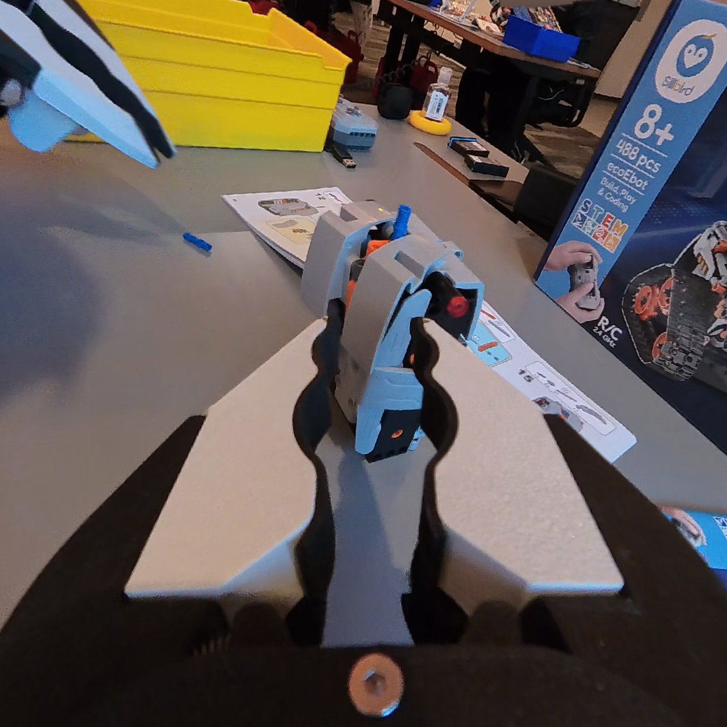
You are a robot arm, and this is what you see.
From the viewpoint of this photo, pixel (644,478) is 28 cm away.
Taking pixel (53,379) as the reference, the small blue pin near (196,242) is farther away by 11 cm.
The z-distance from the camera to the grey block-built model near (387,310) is 17 cm.
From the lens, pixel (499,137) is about 251 cm away.
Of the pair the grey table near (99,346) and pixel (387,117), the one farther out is pixel (387,117).
